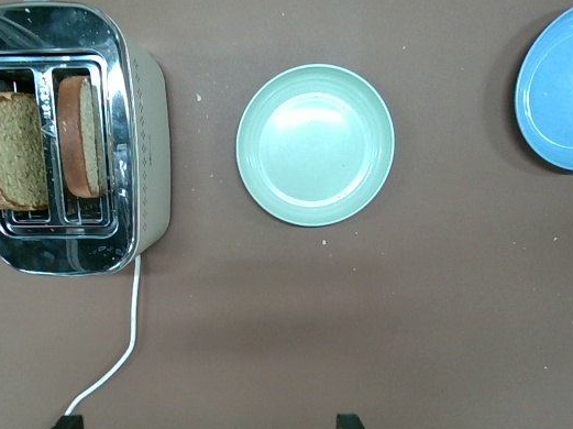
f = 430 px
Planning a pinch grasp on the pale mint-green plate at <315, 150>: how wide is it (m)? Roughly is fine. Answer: That'd be about 0.20 meters.
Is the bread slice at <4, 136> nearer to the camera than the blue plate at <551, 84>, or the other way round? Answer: The bread slice is in front.
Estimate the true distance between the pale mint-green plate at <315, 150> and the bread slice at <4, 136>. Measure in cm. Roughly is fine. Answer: About 36 centimeters, straight-line.
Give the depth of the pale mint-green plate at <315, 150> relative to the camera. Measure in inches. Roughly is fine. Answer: I'd say 22 inches.
